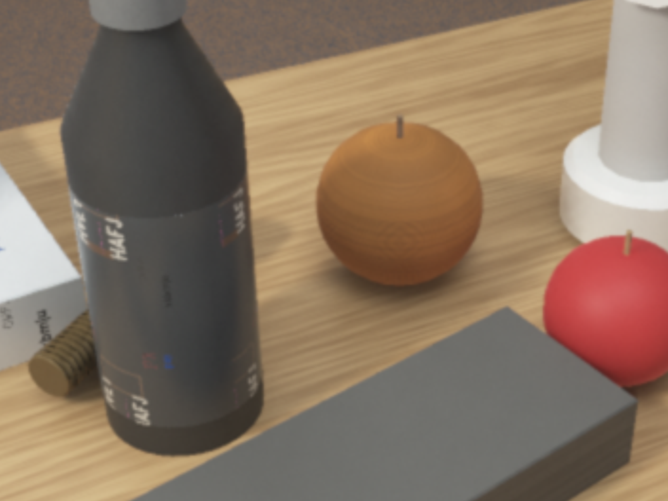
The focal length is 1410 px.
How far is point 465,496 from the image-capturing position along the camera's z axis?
464mm

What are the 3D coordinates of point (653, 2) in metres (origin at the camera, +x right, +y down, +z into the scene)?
(0.127, -0.098, 0.553)

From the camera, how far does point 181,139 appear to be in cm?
45.7

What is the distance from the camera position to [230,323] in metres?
0.51

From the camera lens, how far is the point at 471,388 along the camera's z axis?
0.51 metres

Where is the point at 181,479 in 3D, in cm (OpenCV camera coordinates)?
(-5.1, 7.6, 47.5)

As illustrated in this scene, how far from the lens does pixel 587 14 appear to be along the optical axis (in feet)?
2.69

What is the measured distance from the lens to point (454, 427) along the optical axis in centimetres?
49.1

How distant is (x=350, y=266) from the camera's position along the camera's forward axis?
59.6 centimetres

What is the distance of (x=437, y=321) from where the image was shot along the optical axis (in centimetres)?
59.1

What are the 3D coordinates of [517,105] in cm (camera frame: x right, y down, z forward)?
(9.6, -7.6, 73.6)

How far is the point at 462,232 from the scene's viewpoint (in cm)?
58.3
